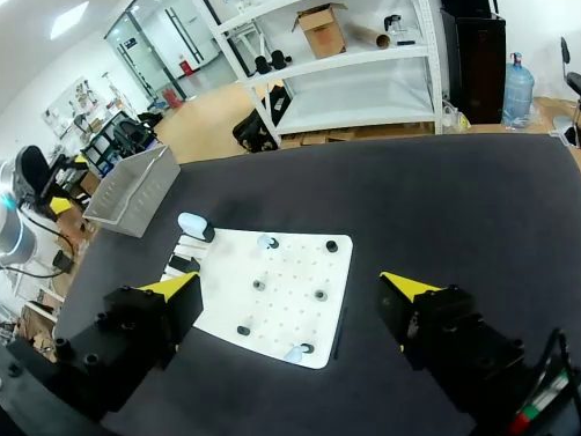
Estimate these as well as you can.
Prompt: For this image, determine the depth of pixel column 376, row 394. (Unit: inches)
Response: 7.1 in

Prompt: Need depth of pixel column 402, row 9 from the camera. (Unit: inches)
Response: 38.5 in

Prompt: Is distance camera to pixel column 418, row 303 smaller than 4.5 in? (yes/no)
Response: Yes

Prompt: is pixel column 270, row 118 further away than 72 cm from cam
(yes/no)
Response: Yes

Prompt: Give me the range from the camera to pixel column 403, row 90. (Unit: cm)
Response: 135.9 cm

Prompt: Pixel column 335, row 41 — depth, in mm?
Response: 1021 mm

